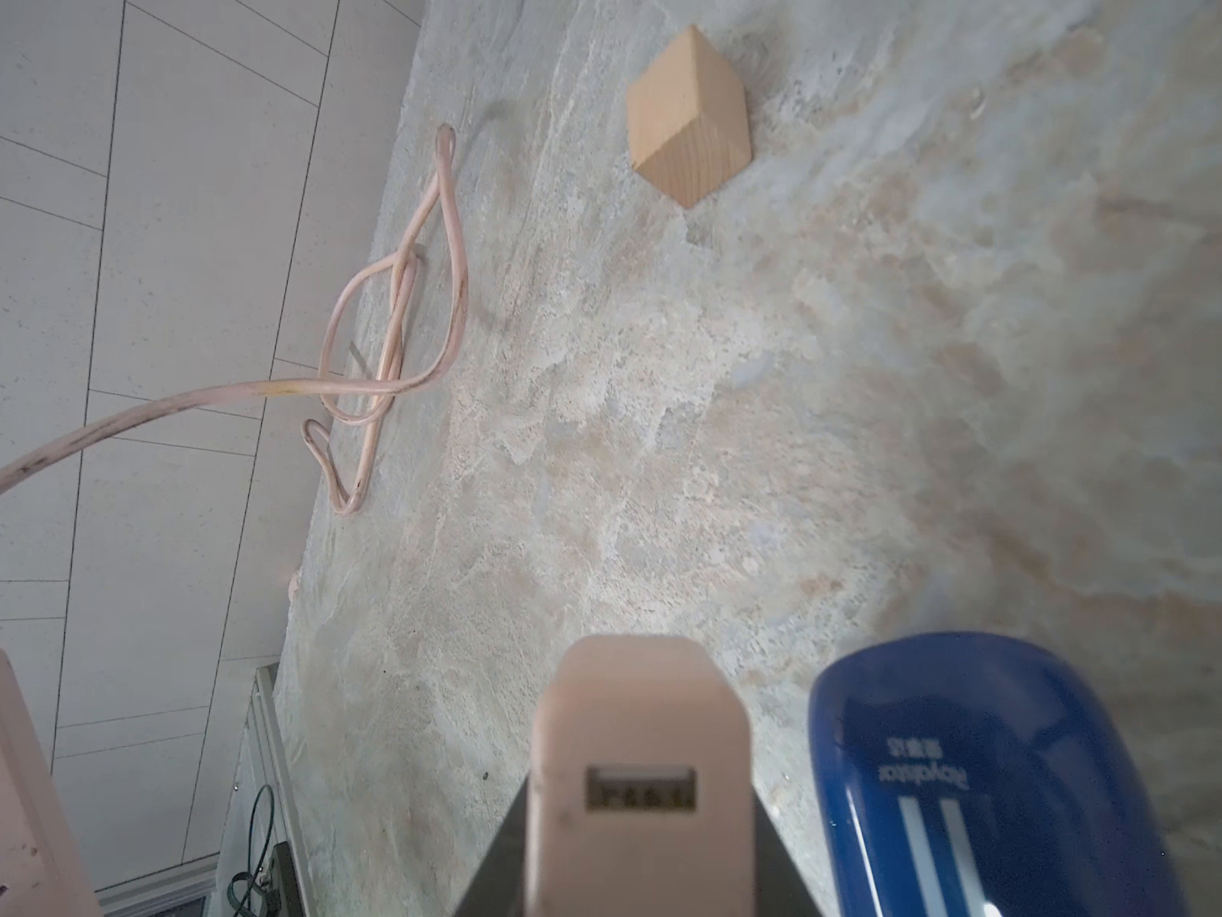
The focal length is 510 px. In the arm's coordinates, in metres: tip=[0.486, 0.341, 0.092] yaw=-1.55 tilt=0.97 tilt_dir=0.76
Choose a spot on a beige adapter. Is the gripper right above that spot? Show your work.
Beige adapter: at (641, 816)
Where the gripper would land: (806, 718)
Error right in the image ≈ 0.023 m (measured in the arm's xy plane; from this camera angle, the point appears left of the landing spot)
Error up in the image ≈ 0.007 m (measured in the arm's xy plane; from this camera angle, the point appears below the landing spot)
Image right, in the arm's axes = (cos(yaw), sin(yaw)) = (cos(-1.55), sin(-1.55)) = (0.021, -1.000)
Image up, in the arm's axes = (-sin(yaw), cos(yaw)) = (1.000, 0.021)
Move = error right · image right + error up · image up = 0.023 · (0.021, -1.000) + 0.007 · (1.000, 0.021) = (0.007, -0.023) m
New position = tip + move = (0.486, 0.341) + (0.007, -0.023) = (0.493, 0.318) m
Distance to move = √(0.007² + (-0.023)²) = 0.024 m
Lined up (within 0.02 m)? 0.024 ≥ 0.02, so no
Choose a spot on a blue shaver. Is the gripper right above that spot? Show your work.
Blue shaver: at (982, 797)
Where the gripper would land: (806, 718)
Error right in the image ≈ 0.048 m
Error up in the image ≈ 0.000 m
Image right, in the arm's axes = (cos(yaw), sin(yaw)) = (cos(-1.55), sin(-1.55)) = (0.021, -1.000)
Image up, in the arm's axes = (-sin(yaw), cos(yaw)) = (1.000, 0.021)
Move = error right · image right + error up · image up = 0.048 · (0.021, -1.000) + 0.000 · (1.000, 0.021) = (0.001, -0.048) m
New position = tip + move = (0.486, 0.341) + (0.001, -0.048) = (0.487, 0.293) m
Distance to move = √(0.001² + (-0.048)²) = 0.048 m
Lined up (within 0.02 m)? 0.048 ≥ 0.02, so no
